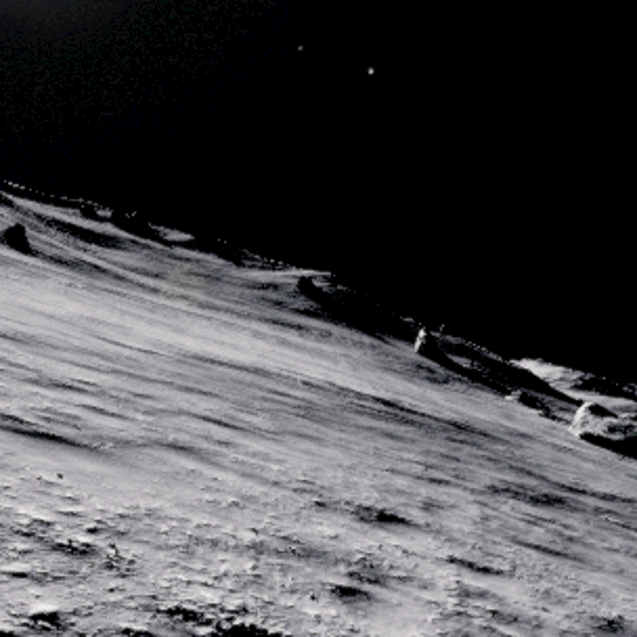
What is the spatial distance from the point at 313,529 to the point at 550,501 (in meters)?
8.95

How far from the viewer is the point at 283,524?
198 inches

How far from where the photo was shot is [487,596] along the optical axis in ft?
16.6

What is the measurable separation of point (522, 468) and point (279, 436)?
9.50m

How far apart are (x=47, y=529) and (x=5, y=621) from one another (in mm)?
1063

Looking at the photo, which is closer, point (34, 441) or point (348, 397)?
point (34, 441)

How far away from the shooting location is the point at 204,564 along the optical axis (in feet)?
11.7

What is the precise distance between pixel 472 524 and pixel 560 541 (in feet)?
5.67

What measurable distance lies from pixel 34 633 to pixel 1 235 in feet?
163

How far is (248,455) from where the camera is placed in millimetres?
7425

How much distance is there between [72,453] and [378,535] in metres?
2.74

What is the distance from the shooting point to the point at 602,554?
903 centimetres

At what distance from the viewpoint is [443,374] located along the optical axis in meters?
65.0

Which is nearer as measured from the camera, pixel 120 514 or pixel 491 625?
pixel 120 514

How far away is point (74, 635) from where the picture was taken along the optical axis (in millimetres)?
2302

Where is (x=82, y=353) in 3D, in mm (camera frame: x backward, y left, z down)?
(-11396, 4165, 641)

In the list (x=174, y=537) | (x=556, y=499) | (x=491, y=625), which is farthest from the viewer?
(x=556, y=499)

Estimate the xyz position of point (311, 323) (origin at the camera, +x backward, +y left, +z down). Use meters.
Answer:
(-73.32, 1.14, 1.07)

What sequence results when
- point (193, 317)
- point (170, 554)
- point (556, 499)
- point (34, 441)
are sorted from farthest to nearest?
point (193, 317) > point (556, 499) > point (34, 441) > point (170, 554)

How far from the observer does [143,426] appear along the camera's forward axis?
23.2 ft

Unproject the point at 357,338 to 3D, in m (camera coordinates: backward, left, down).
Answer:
(-72.82, -3.74, 2.64)

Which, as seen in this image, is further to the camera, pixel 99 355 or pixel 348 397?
pixel 348 397

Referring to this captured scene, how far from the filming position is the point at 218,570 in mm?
3542
